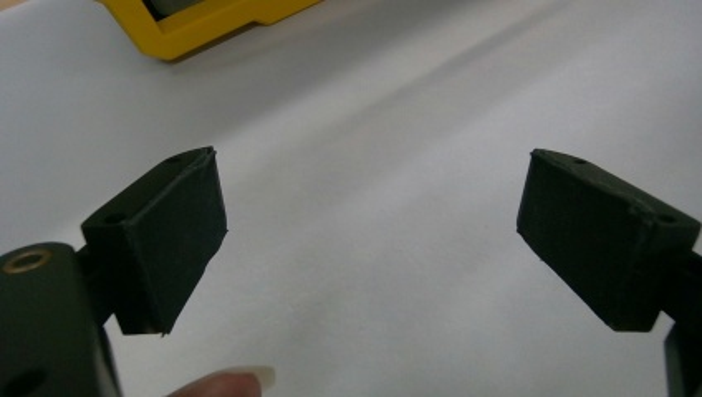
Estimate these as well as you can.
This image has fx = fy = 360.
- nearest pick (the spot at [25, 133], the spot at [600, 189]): spot at [600, 189]
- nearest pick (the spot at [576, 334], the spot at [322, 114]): spot at [576, 334]
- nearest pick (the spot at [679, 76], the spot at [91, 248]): spot at [91, 248]
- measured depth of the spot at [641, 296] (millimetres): 64
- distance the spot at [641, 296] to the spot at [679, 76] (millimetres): 204
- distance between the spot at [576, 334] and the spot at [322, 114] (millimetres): 158
